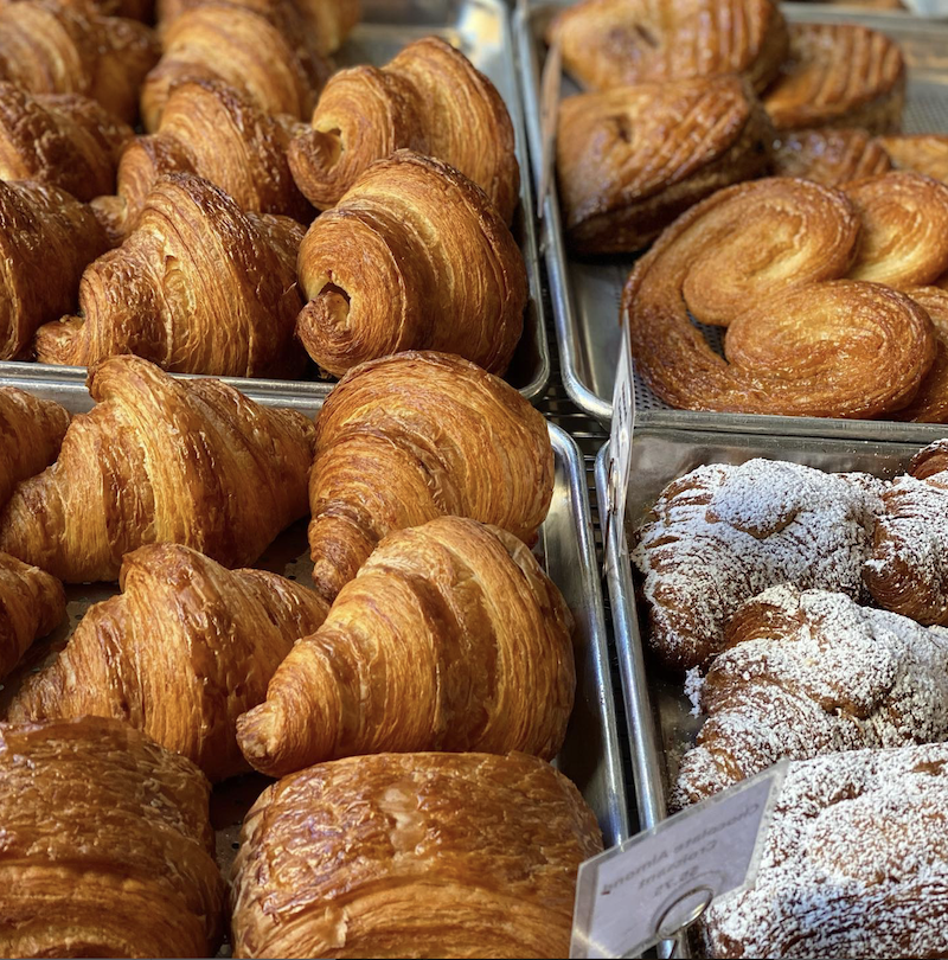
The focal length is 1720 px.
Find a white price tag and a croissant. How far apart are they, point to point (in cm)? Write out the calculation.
White price tag: at (672, 870), depth ≈ 46.7 cm
Croissant: at (412, 857), depth ≈ 48.4 cm
Offset across the image ≈ 7.1 cm
Depth offset = 48.4 − 46.7 = 1.7 cm
Distance = √(offset across the image² + depth offset²) = √(7.1² + 1.7²) = 7.3 cm
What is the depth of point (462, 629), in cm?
53.6
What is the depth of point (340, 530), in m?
0.595
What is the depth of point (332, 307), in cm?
67.5
